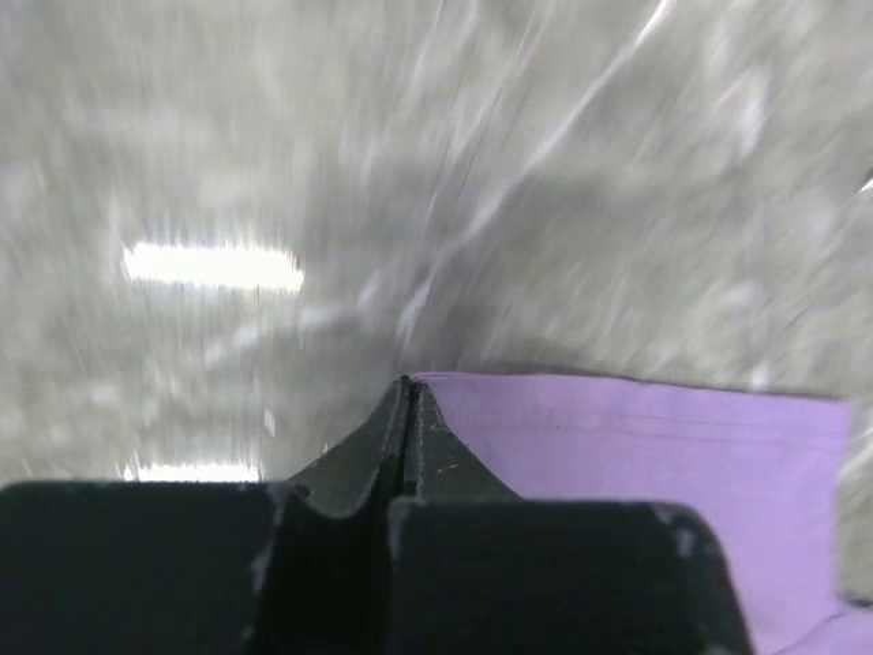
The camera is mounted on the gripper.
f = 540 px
What is the separation between the fingertips and the lavender cloth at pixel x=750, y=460?
around 6 inches
